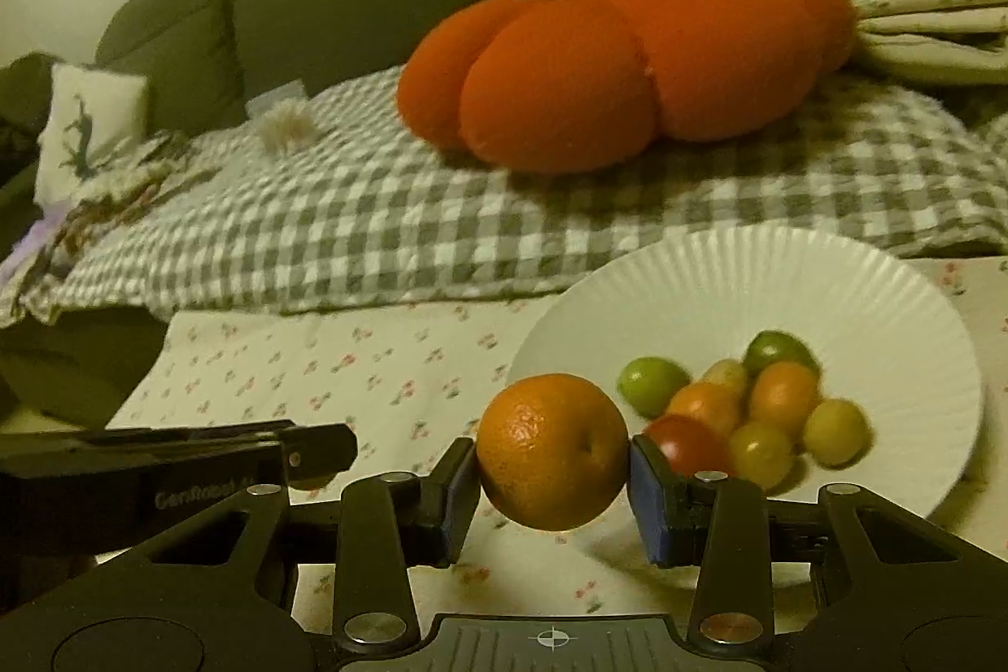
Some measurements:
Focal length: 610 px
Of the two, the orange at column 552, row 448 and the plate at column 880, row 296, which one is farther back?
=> The plate
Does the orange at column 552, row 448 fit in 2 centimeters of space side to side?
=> No
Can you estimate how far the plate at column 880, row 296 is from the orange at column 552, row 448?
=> About 21.6 centimeters
